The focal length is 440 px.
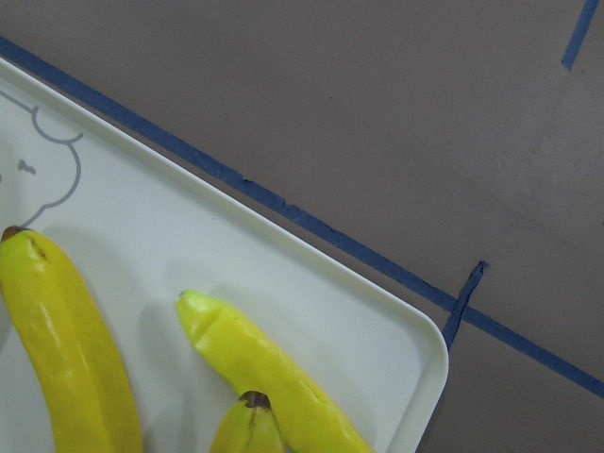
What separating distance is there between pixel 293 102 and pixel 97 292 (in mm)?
166

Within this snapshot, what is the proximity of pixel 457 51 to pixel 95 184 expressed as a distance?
0.259 meters

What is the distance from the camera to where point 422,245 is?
29.0 centimetres

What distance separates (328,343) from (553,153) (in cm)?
21.5

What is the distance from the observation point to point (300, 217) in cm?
27.8

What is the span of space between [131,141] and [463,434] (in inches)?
10.78

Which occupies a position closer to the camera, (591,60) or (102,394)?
(102,394)

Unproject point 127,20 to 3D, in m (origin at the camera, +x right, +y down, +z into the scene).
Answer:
(-0.109, -0.130, 0.273)

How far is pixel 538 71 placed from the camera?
32.6 centimetres

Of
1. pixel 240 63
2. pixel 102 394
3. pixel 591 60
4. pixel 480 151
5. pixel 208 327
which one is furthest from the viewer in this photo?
pixel 591 60

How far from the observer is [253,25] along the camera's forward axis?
28.8 centimetres

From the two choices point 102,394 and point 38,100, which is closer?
point 102,394

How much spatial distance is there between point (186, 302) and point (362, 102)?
0.172 meters

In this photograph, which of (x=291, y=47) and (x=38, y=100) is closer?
(x=38, y=100)

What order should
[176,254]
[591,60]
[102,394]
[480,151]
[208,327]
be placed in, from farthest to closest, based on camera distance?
[591,60], [480,151], [176,254], [208,327], [102,394]

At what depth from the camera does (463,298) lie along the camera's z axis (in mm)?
291

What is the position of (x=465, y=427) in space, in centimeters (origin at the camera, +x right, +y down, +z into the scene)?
(10.4, 12.7, 28.0)

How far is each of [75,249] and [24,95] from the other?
9.5 cm

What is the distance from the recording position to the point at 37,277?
212 mm

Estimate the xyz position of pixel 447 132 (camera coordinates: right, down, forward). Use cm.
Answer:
(10.1, -6.7, 30.5)

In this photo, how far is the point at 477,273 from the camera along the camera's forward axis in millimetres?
295

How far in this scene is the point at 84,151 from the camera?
0.843 feet

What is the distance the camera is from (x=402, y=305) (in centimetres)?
27.3
